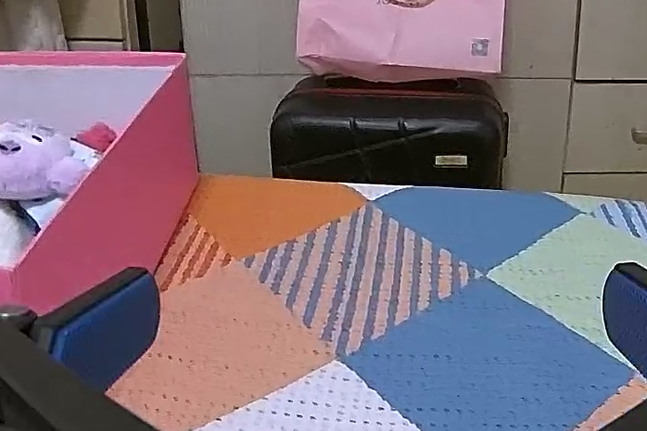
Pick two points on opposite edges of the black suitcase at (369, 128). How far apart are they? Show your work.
Actual span ≈ 35.2 cm
Endpoints: (271, 125), (506, 134)
Apparent span = √((506 - 271)² + (134 - 125)²) = 235 px
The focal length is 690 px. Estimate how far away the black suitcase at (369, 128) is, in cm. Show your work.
Distance from the camera = focal length × actual span / apparent span = 690 × 35.2 / 235 = 103.4 cm
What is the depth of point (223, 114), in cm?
126.0
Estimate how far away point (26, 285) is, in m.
0.261
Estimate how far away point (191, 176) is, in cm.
52.3
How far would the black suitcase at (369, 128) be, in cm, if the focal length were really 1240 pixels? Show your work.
Distance from the camera = focal length × actual span / apparent span = 1240 × 35.2 / 235 = 185.7 cm
